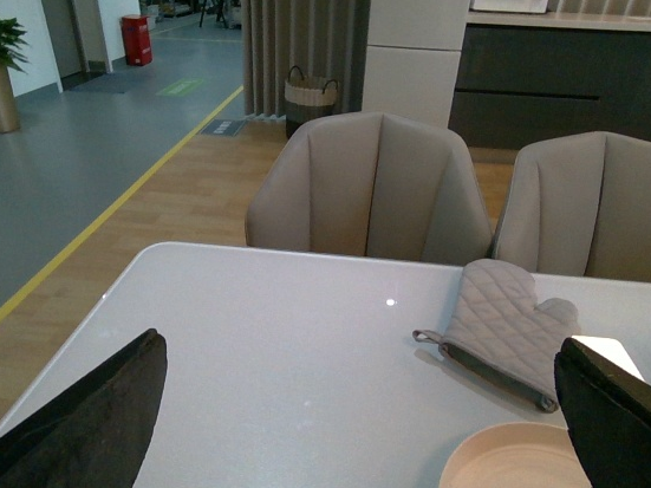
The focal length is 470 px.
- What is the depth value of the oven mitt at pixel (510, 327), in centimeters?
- About 59.5 centimeters
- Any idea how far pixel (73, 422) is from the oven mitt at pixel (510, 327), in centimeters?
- About 59.6 centimeters
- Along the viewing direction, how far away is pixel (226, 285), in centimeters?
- About 72.0 centimeters
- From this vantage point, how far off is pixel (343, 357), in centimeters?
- About 58.9 centimeters
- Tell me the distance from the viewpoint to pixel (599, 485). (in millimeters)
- About 88 millimeters
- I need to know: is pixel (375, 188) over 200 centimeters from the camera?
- No
